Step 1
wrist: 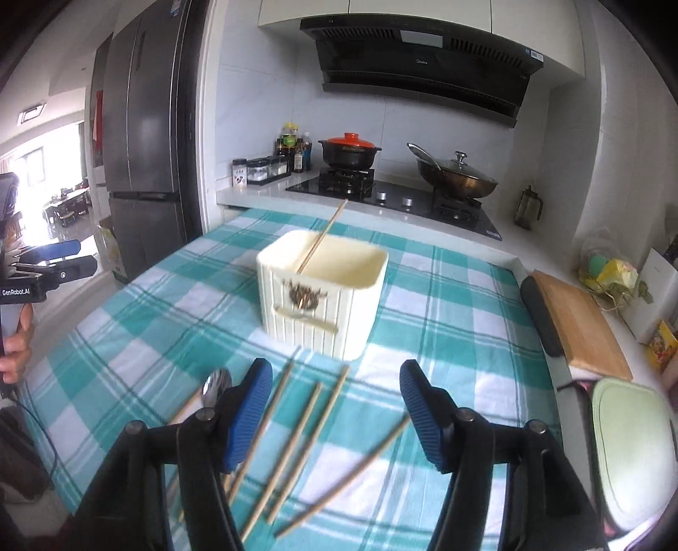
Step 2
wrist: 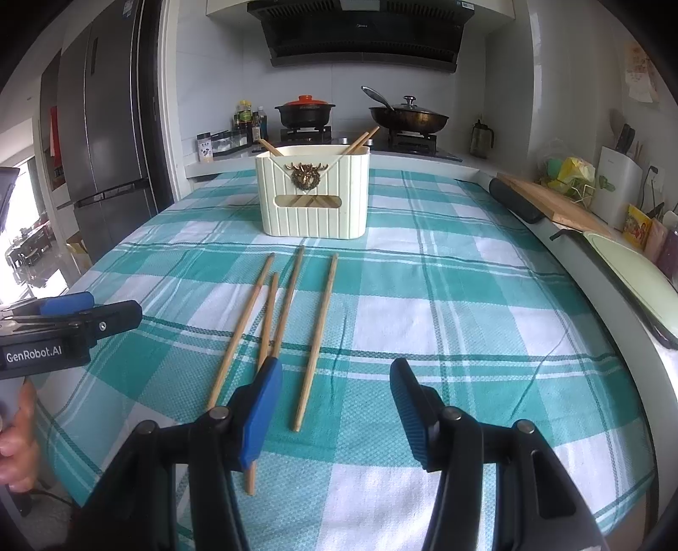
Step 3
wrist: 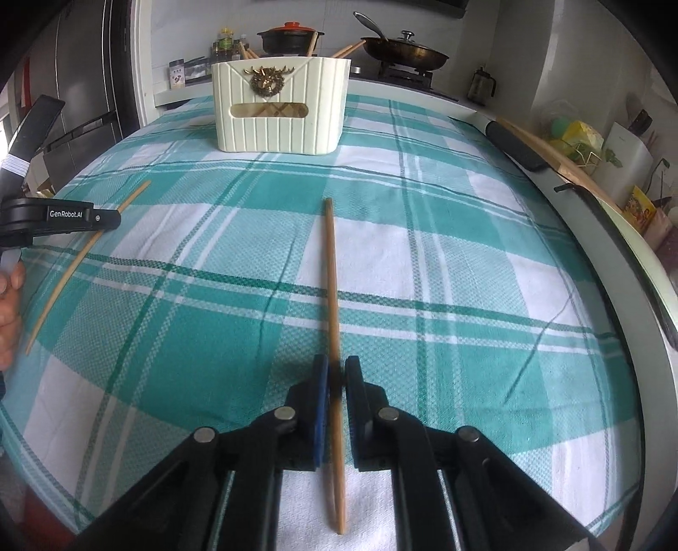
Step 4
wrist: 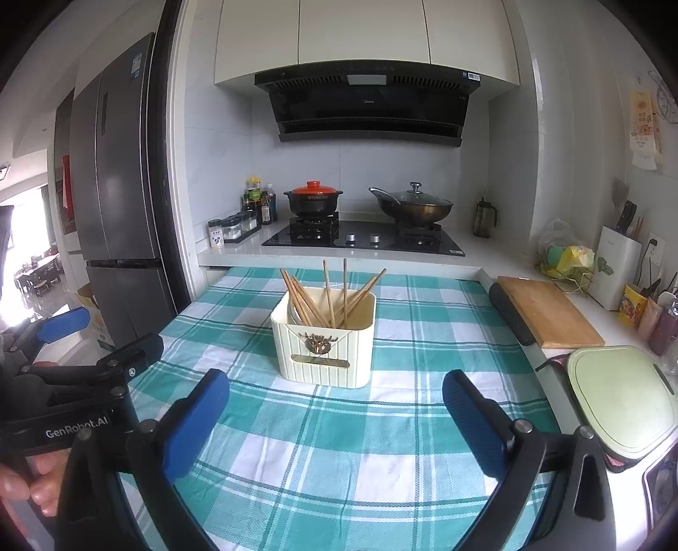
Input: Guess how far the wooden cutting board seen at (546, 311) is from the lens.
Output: Looks like 46.2 cm.
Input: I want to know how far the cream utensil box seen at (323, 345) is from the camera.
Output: That's 38.5 cm.
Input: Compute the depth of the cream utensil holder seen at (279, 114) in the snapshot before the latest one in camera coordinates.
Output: 24.3 cm.
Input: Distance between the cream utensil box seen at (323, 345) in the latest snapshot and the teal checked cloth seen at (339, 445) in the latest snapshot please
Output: Somewhere around 15.3 cm.
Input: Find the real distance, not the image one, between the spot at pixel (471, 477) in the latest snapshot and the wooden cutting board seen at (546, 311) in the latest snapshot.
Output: It's about 43.0 cm.
